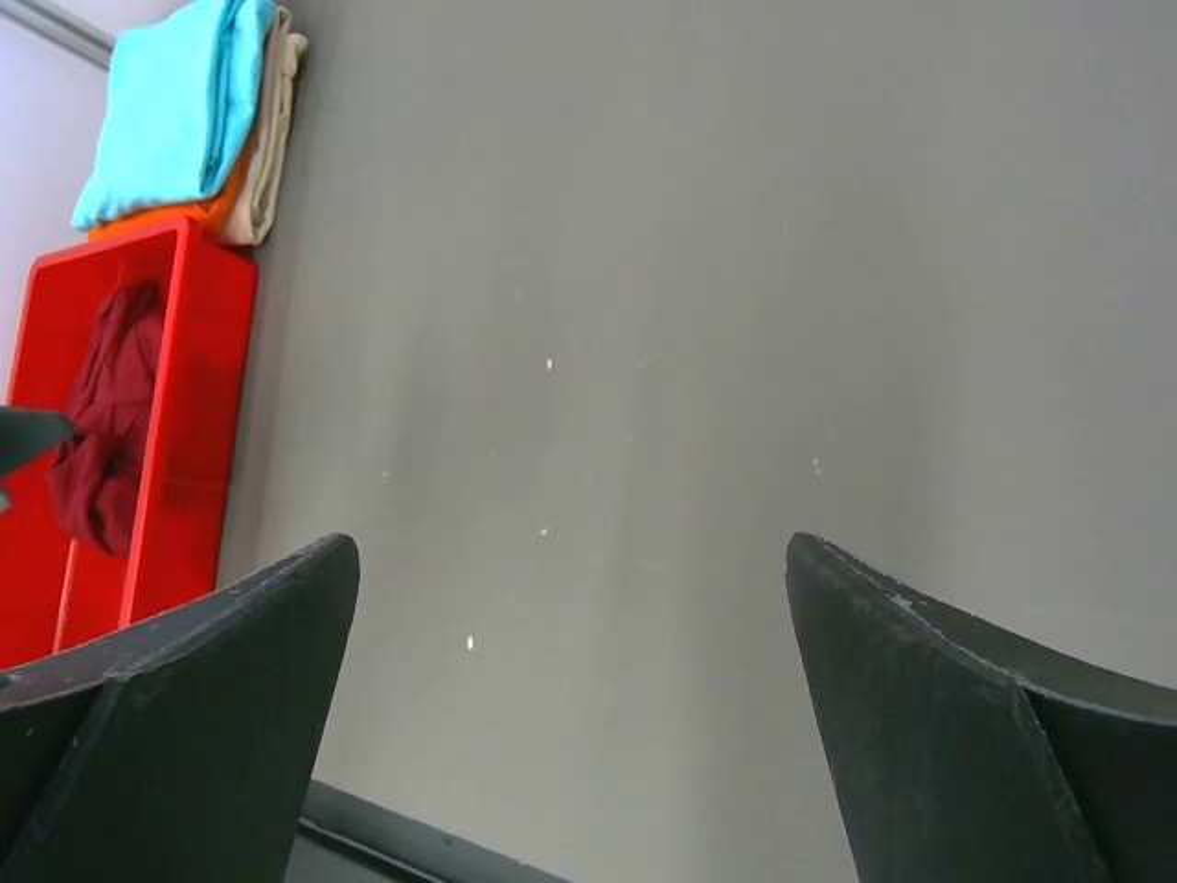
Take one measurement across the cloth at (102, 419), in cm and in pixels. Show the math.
Physical span ≈ 24.2 cm
Endpoints: (84, 540), (122, 289)
Apparent span = √((122 - 84)² + (540 - 289)²) = 254 px
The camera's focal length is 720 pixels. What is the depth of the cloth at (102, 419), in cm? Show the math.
Distance = focal length × physical span / apparent span = 720 × 24.2 / 254 = 68.6 cm
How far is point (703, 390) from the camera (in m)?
0.405
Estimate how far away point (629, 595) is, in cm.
41.0
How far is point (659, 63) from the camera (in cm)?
45.5
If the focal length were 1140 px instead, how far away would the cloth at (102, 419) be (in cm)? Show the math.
Distance = focal length × physical span / apparent span = 1140 × 24.2 / 254 = 108.6 cm
